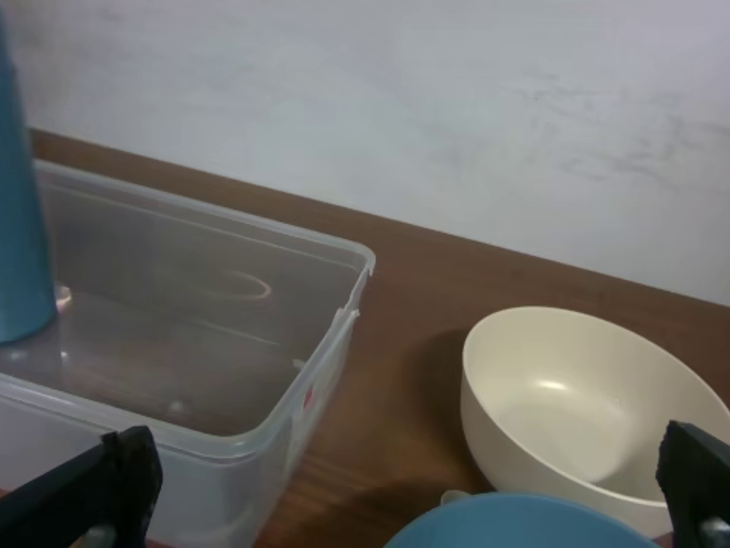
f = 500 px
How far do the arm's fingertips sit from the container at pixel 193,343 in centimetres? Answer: 31.5 centimetres
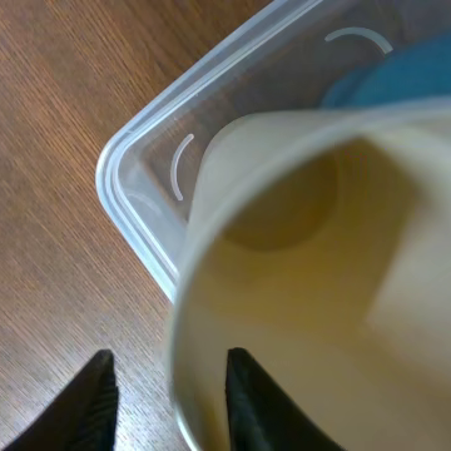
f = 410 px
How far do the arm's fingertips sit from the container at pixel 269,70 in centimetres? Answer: 19.1 centimetres
